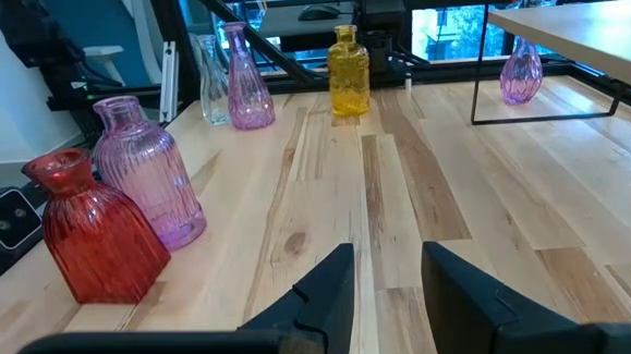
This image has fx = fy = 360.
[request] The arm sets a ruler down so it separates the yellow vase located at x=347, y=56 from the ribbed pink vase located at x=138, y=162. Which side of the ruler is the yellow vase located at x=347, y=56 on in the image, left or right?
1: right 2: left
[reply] 1
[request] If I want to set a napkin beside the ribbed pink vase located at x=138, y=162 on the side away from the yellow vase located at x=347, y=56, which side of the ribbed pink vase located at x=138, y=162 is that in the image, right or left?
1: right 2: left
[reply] 2
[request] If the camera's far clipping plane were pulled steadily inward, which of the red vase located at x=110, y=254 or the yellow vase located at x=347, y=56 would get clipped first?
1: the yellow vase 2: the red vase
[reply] 1
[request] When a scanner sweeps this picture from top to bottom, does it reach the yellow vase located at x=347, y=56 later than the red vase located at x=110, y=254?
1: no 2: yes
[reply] 1
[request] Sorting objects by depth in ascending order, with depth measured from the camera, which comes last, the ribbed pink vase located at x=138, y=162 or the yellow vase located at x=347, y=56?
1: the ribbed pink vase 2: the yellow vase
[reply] 2
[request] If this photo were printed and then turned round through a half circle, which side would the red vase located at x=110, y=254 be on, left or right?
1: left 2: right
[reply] 2
